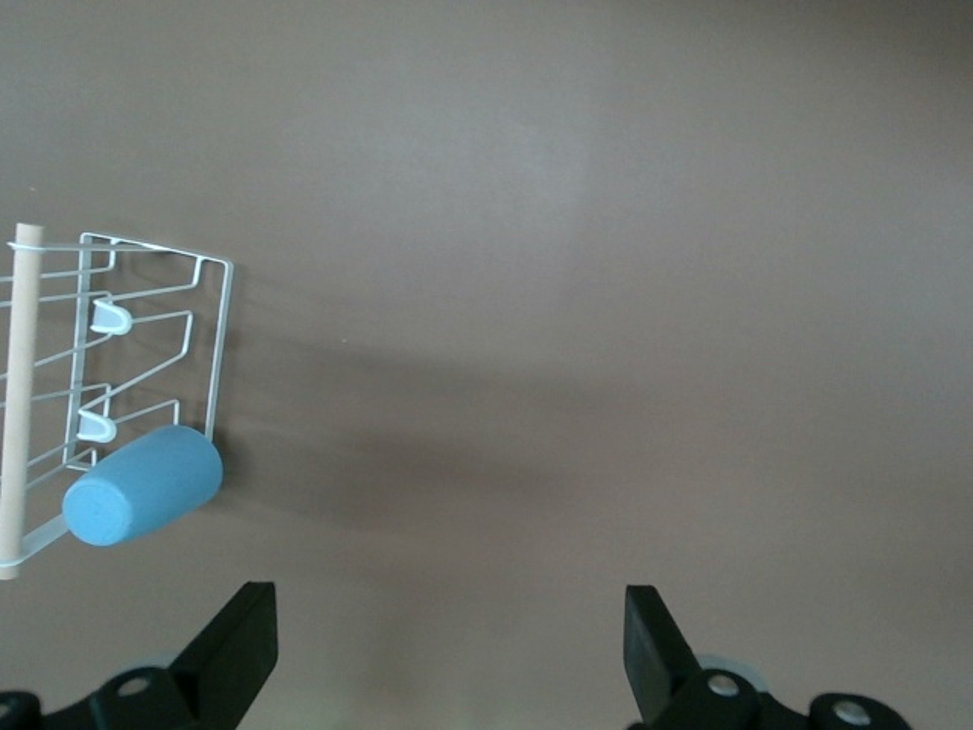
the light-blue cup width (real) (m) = 0.07
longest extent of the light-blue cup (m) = 0.14
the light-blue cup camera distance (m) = 0.48
